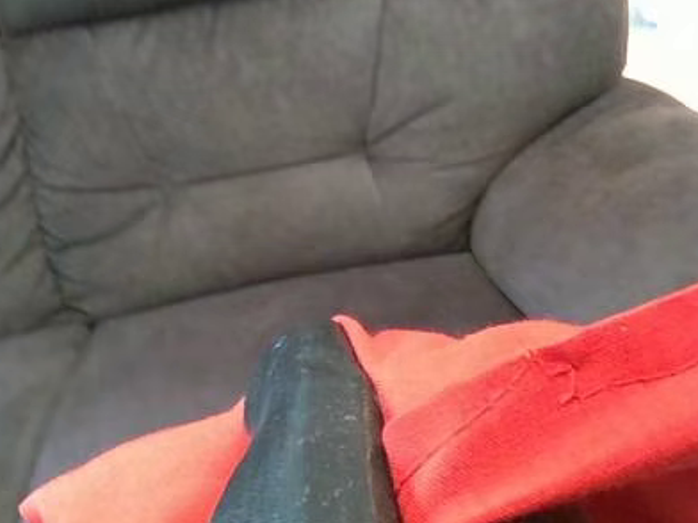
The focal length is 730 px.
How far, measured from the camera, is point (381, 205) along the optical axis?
0.83 metres

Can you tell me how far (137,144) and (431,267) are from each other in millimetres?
352

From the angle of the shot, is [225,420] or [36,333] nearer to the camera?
[225,420]

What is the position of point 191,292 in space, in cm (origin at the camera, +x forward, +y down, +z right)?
(82.8, 3.6, -18.2)

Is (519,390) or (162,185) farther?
(162,185)

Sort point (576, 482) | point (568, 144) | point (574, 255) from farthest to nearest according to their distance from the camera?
point (568, 144) → point (574, 255) → point (576, 482)

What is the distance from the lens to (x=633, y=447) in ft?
0.18

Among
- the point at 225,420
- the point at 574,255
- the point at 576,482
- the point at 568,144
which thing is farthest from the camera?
the point at 568,144

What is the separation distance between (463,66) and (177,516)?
30.52 inches

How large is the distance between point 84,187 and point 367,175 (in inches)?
12.51

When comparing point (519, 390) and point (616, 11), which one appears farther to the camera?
point (616, 11)

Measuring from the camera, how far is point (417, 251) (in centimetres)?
84.6

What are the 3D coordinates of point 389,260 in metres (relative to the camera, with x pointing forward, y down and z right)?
(0.843, 0.000, 0.046)

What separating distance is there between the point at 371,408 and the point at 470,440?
1.2 cm

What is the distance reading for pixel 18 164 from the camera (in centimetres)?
80.5

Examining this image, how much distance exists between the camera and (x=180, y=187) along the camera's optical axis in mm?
809

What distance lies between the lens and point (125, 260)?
2.697 ft

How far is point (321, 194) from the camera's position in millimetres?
817

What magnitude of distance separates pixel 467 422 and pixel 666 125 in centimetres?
78.7

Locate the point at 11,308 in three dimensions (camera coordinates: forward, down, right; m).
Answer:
(0.820, 0.055, -0.390)

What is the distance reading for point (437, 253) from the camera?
2.791 feet

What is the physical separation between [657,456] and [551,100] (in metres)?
0.82

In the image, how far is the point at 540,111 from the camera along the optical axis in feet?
2.73
